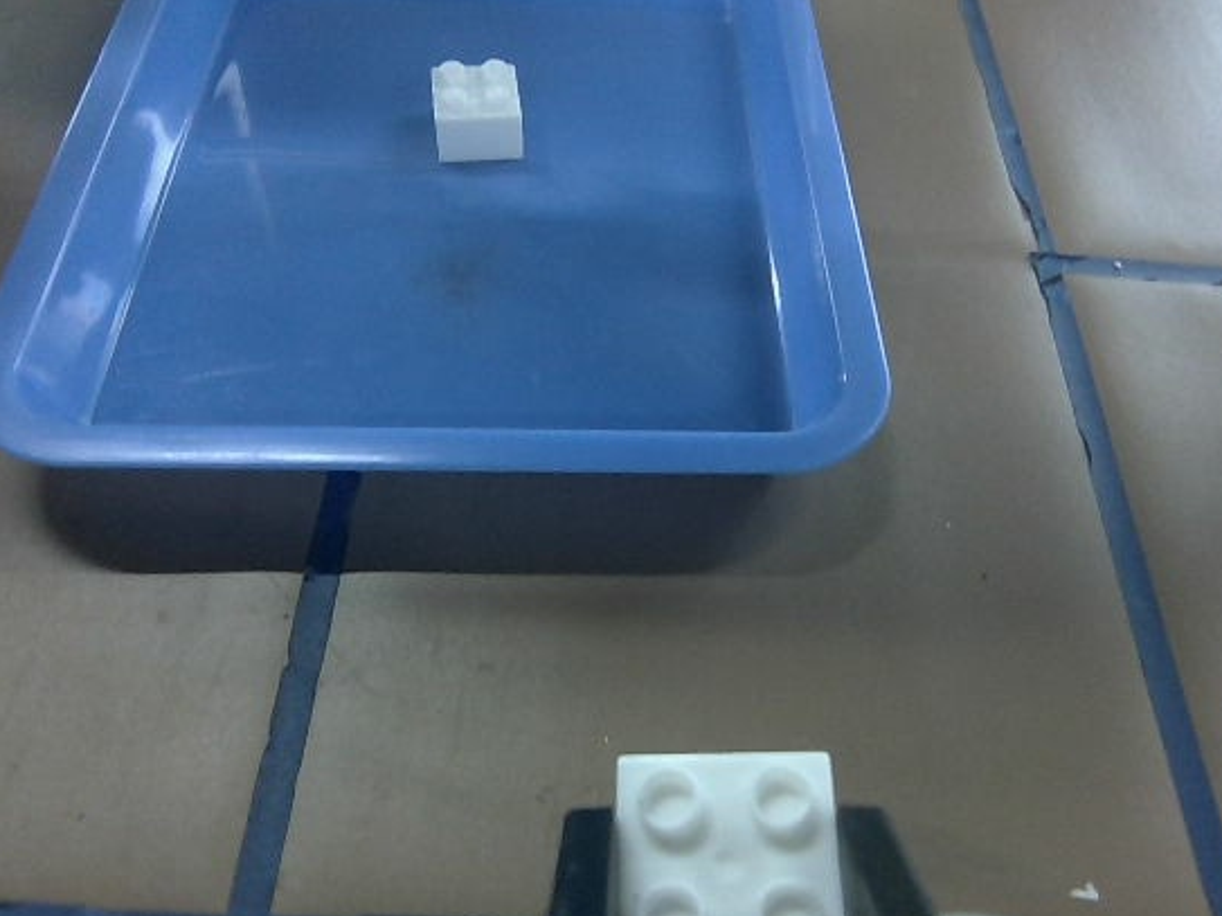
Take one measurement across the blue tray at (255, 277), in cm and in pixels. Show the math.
Physical span: about 26.3 cm
Edge pixels: (34, 214), (854, 214)
Span in pixels = 854 - 34 = 820 px
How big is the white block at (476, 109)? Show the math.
Physical span: about 3.7 cm
Edge pixels: (475, 67), (479, 161)
Span in pixels = sqrt((479 - 475)^2 + (161 - 67)^2) = 94 px
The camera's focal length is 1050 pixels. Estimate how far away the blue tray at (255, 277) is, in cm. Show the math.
Distance from the camera = focal length * physical span / span in pixels = 1050 * 26.3 / 820 = 33.7 cm
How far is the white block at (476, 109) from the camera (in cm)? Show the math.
Distance from the camera = focal length * physical span / span in pixels = 1050 * 3.7 / 94 = 41.3 cm
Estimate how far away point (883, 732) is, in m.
0.280
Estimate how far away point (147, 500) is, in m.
0.305
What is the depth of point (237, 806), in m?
0.258
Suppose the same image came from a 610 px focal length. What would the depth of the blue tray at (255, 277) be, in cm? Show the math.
Distance from the camera = focal length * physical span / span in pixels = 610 * 26.3 / 820 = 19.6 cm
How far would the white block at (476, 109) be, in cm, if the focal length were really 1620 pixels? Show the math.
Distance from the camera = focal length * physical span / span in pixels = 1620 * 3.7 / 94 = 63.8 cm
